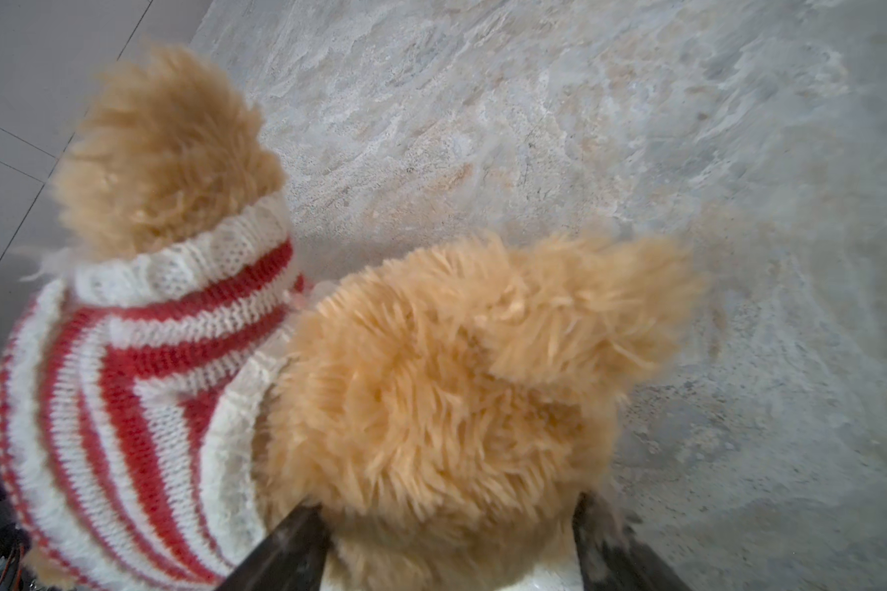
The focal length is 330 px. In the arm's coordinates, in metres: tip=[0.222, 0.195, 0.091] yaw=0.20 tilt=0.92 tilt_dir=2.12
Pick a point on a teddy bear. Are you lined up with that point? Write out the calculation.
Teddy bear: pixel (211, 392)
Spot straight below the gripper: (442, 511)
Gap right in the picture ≈ -0.058 m
Gap up in the picture ≈ 0.030 m
Picture right, in the arm's axes = (cos(yaw), sin(yaw)) = (cos(0.20), sin(0.20)) = (0.980, 0.199)
Picture up, in the arm's axes = (-sin(yaw), cos(yaw)) = (-0.199, 0.980)
Move = gap right × picture right + gap up × picture up = -0.058 × (0.980, 0.199) + 0.030 × (-0.199, 0.980) = (-0.063, 0.018) m
New position = tip + move = (0.222, 0.195) + (-0.063, 0.018) = (0.159, 0.213) m
Length of the move = √((-0.063)² + 0.018²) = 0.066 m
Lined up (within 0.02 m)? 0.066 ≥ 0.02, so no
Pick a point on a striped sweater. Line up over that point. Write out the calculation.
Striped sweater: pixel (142, 360)
Spot straight below the gripper: (442, 511)
Gap right in the picture ≈ -0.069 m
Gap up in the picture ≈ 0.037 m
Picture right, in the arm's axes = (cos(yaw), sin(yaw)) = (cos(0.20), sin(0.20)) = (0.980, 0.199)
Picture up, in the arm's axes = (-sin(yaw), cos(yaw)) = (-0.199, 0.980)
Move = gap right × picture right + gap up × picture up = -0.069 × (0.980, 0.199) + 0.037 × (-0.199, 0.980) = (-0.075, 0.023) m
New position = tip + move = (0.222, 0.195) + (-0.075, 0.023) = (0.147, 0.218) m
Length of the move = √((-0.075)² + 0.023²) = 0.078 m
Lined up to begin with (within 0.02 m)? 0.078 ≥ 0.02, so no
